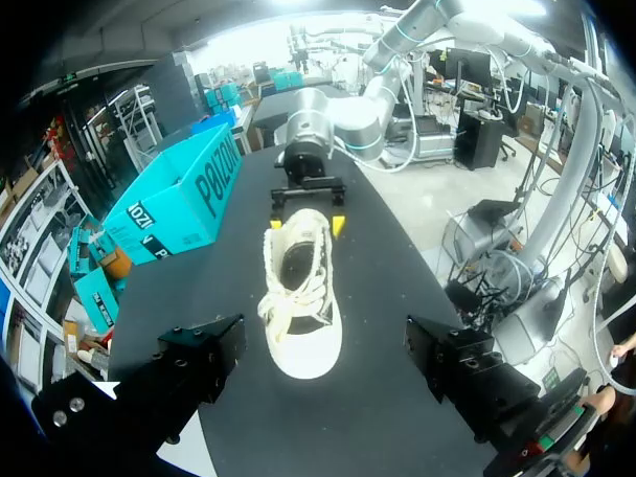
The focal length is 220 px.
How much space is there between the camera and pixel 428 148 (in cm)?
171.0

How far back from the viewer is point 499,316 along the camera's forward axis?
709 mm

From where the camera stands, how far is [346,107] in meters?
0.448

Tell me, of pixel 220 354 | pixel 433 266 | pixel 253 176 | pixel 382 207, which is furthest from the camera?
pixel 433 266

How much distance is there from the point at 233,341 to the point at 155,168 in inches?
30.42

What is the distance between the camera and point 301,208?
0.413 m

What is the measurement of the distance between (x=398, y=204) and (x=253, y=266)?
1358 mm

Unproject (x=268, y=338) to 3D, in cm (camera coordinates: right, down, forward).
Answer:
(-5.7, 11.4, 23.1)

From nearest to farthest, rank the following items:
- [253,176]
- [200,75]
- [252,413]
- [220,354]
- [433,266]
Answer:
[220,354], [252,413], [253,176], [433,266], [200,75]

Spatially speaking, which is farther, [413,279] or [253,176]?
[253,176]

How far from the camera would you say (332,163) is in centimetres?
59.3

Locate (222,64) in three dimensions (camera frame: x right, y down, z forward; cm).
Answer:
(-154.9, -278.4, 245.9)

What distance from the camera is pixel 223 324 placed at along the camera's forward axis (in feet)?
0.287

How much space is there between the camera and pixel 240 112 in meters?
1.513

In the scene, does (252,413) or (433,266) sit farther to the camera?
(433,266)

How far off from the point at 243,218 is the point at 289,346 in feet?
1.098

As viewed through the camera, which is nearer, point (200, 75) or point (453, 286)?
point (453, 286)

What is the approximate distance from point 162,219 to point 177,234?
0.049 m

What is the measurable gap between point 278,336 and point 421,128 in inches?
81.19

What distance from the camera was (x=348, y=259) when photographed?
35.9 cm

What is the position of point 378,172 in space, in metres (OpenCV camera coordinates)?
(0.526, -0.585, 1.835)

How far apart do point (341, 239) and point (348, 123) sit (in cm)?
26.6

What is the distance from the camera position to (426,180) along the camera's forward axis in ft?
5.545
